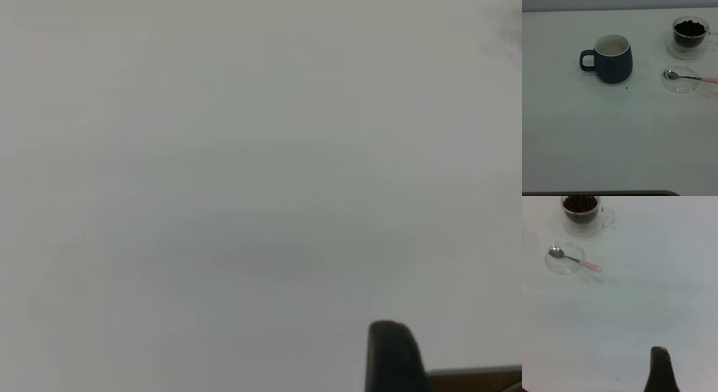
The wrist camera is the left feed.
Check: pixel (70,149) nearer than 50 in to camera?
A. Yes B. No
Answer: A
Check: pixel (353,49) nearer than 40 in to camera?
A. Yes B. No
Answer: A
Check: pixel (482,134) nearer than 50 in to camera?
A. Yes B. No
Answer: A
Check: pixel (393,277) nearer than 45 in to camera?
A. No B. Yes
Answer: B
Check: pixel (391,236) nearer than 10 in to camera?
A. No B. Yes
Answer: A
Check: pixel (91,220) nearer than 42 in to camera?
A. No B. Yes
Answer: B
